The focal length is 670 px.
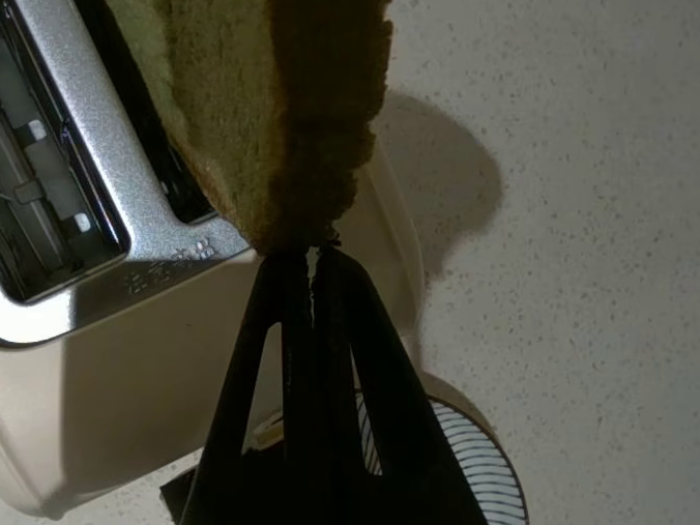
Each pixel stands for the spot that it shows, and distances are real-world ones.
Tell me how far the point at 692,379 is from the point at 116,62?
40.4cm

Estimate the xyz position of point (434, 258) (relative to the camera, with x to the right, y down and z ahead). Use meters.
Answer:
(0.043, -0.002, 0.365)

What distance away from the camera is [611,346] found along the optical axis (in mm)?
411

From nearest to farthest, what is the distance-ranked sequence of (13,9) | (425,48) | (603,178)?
(13,9)
(425,48)
(603,178)

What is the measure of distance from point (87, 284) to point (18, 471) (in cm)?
4.6

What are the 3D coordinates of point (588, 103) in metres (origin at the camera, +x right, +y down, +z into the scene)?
(0.129, -0.088, 0.398)

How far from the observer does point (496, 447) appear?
34.6cm

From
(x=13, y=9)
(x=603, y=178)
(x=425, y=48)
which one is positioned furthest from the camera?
(x=603, y=178)

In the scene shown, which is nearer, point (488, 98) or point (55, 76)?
point (55, 76)

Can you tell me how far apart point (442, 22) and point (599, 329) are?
0.19m

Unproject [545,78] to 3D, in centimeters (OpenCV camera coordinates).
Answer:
(10.3, -9.9, 38.7)

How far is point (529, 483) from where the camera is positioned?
1.292ft

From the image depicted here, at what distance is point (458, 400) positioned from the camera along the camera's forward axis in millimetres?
375

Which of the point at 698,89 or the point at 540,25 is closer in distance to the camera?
the point at 540,25

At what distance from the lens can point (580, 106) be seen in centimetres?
39.6

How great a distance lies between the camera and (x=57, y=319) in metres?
0.14

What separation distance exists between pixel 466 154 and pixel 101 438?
0.892 feet

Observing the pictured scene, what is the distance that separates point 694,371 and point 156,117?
0.39 metres

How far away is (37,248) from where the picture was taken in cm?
14.2

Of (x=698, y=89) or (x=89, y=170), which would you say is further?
(x=698, y=89)

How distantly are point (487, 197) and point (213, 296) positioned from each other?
24.9cm

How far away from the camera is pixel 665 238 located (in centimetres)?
42.2

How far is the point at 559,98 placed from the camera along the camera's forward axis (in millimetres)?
391
